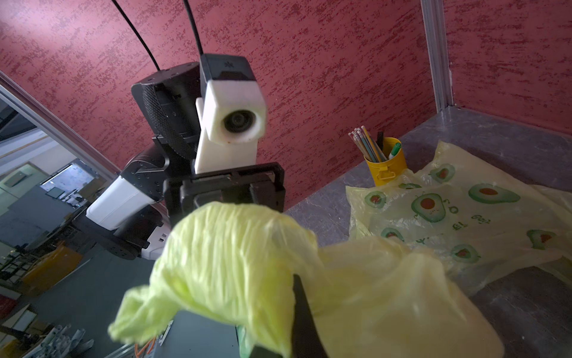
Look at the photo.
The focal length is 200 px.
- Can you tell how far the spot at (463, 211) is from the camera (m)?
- I'd estimate 0.41 meters.
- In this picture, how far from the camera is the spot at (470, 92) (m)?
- 0.60 meters, roughly.
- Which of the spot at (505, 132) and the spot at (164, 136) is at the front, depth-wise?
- The spot at (164, 136) is nearer the lens.
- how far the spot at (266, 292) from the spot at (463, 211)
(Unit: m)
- Close to 0.51 meters.
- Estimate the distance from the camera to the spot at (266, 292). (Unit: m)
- It's about 0.07 meters away.
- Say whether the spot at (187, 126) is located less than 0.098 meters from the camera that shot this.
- No
